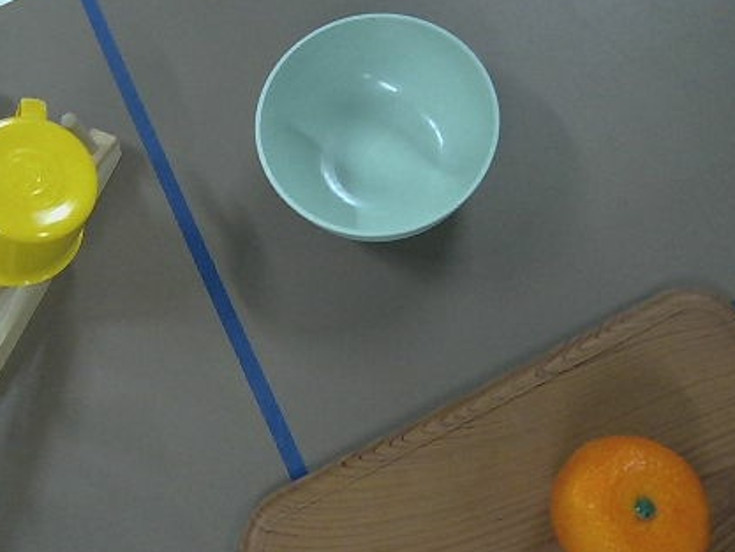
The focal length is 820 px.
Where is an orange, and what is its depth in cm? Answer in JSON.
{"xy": [628, 498], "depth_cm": 37.2}
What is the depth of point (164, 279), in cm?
49.2
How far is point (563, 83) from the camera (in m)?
0.51
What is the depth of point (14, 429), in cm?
46.9
